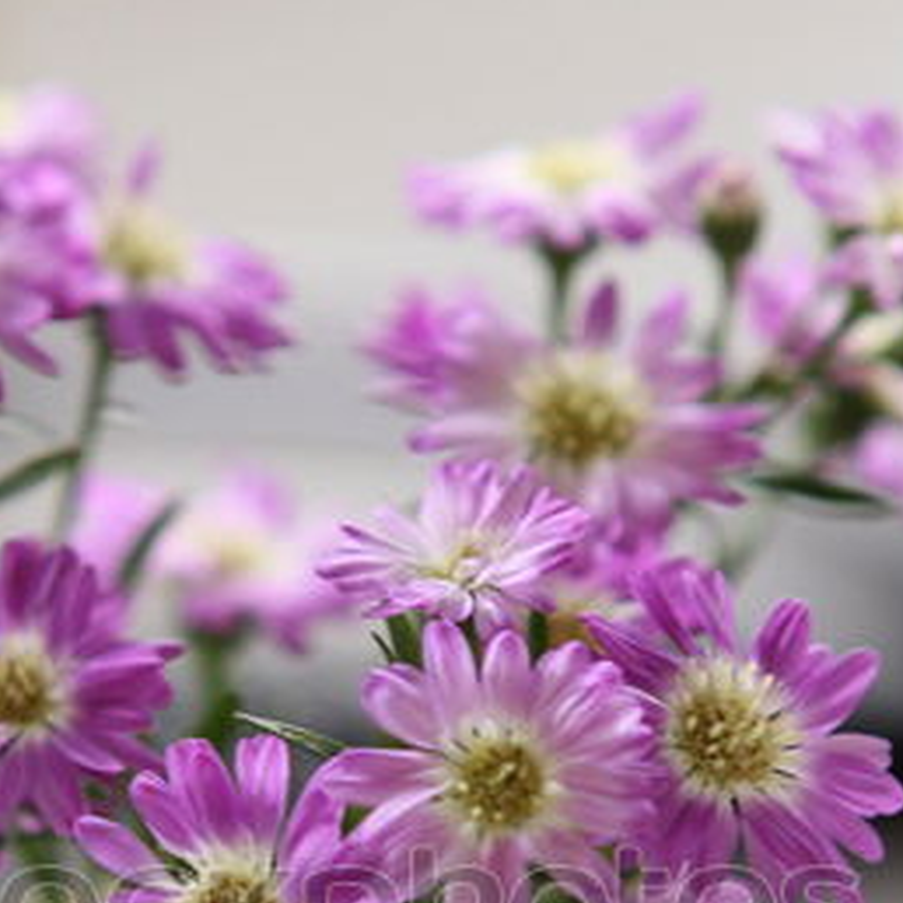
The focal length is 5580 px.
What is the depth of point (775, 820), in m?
0.342
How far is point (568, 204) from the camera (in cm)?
38.0
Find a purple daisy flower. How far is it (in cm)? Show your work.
Pixel: (596, 411)
Edge pixels: (386, 365), (761, 453)
Apparent span = sqrt((761 - 386)**2 + (453 - 365)**2) = 385 px
True span ~ 2.5 cm
Depth = focal length * true span / apparent span = 5580 * 2.5 / 385 = 36.2 cm
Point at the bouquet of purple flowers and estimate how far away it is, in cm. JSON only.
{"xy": [446, 596], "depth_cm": 34.1}
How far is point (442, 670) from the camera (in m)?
0.339
